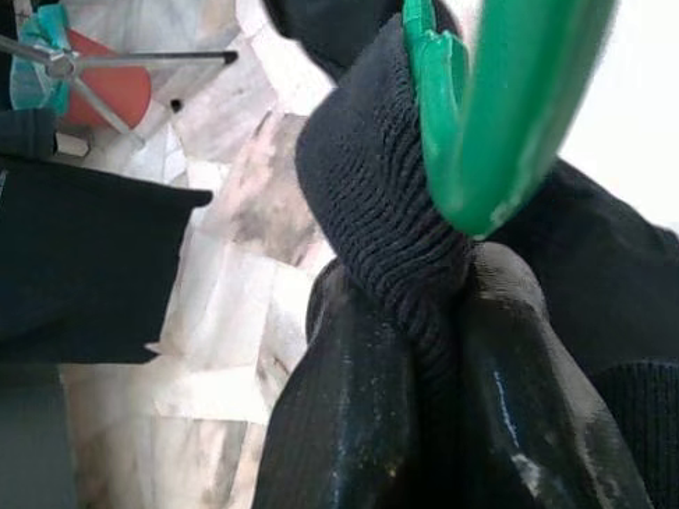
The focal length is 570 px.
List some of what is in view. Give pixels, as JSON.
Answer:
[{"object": "garment", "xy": [487, 396]}, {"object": "green hanger", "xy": [541, 50]}]

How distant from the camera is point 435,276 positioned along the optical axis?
0.215 ft

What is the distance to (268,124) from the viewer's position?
125.2 cm

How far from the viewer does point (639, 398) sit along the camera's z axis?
0.084m

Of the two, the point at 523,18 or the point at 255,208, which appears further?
the point at 255,208

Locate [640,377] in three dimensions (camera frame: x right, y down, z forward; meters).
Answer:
(0.047, 0.019, 0.085)

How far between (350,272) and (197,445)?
4.486ft

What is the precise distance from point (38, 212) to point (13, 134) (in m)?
0.134

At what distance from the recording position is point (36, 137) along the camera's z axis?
908 millimetres

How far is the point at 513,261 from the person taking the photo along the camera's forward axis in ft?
0.258

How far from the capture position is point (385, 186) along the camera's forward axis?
67 millimetres

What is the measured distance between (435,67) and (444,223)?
1.8 centimetres

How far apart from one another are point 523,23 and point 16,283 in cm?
108.2

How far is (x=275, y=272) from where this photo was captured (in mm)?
1205

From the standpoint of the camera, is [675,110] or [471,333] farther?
[675,110]

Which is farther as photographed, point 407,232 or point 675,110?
point 675,110

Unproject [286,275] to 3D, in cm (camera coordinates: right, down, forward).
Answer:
(-10.7, 4.3, 118.4)

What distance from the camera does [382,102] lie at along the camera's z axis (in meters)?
0.069
